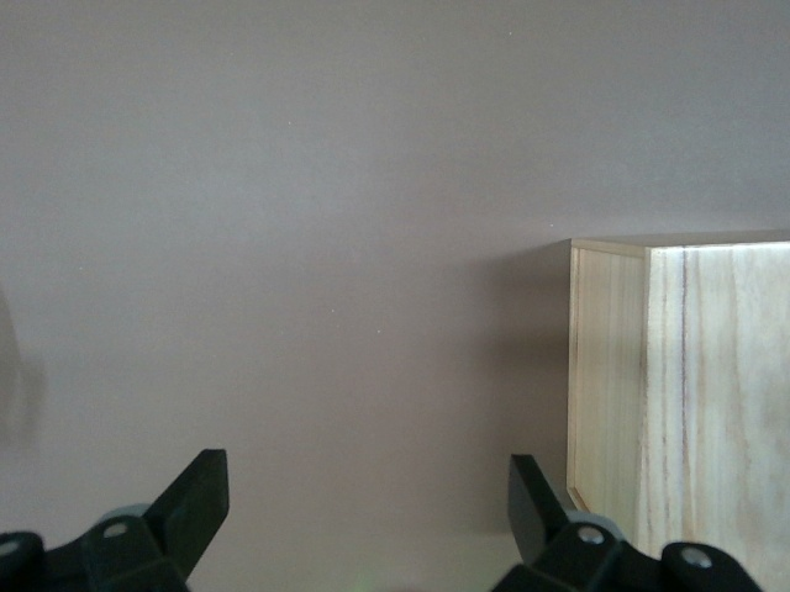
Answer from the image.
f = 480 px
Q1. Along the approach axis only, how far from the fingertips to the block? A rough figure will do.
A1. 25 centimeters.

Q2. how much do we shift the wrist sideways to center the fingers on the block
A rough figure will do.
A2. 25 centimeters right.

